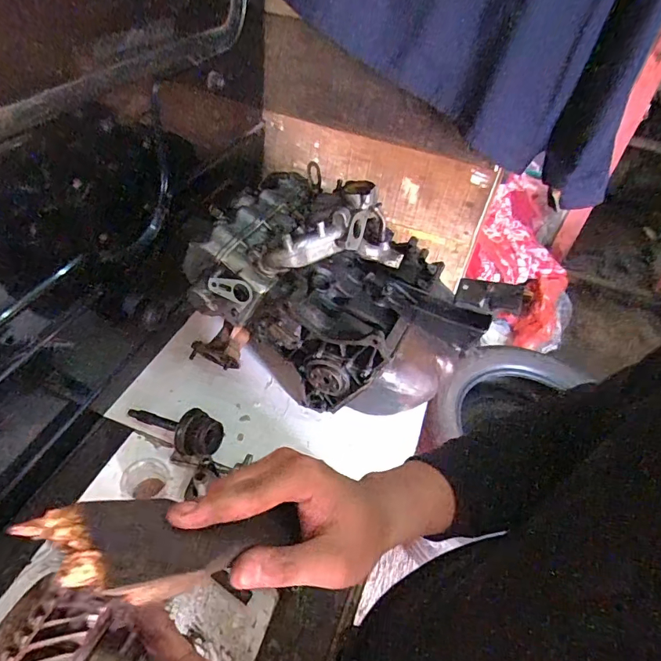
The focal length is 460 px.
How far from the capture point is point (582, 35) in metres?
0.74

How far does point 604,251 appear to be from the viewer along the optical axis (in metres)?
2.37

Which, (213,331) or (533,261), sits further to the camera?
(533,261)

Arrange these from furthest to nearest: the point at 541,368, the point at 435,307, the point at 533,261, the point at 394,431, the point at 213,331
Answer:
the point at 533,261
the point at 541,368
the point at 213,331
the point at 394,431
the point at 435,307

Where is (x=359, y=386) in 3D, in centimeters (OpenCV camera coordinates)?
(4.9, 9.4, 76.6)

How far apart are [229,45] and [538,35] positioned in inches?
20.33

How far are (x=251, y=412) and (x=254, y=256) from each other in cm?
31.7

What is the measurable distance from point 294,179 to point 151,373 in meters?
0.47

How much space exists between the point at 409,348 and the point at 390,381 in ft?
0.21

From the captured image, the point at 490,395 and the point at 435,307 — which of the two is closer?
the point at 435,307

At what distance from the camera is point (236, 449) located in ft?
2.66

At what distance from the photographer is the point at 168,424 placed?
2.712 feet

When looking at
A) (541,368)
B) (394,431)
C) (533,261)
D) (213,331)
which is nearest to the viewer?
(394,431)

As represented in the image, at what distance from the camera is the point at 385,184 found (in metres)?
1.02

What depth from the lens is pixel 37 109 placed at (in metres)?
0.51

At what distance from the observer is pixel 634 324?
6.964 ft

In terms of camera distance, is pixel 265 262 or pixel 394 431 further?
pixel 394 431

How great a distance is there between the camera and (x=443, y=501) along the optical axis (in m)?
0.34

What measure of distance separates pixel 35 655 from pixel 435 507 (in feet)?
0.83

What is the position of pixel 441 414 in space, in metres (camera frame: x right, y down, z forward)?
(0.282, 0.215, 1.171)

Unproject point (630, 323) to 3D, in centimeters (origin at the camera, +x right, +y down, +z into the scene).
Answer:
(136.2, -3.3, 212.3)

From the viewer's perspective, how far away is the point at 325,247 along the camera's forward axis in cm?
74.8

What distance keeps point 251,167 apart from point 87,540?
0.78m
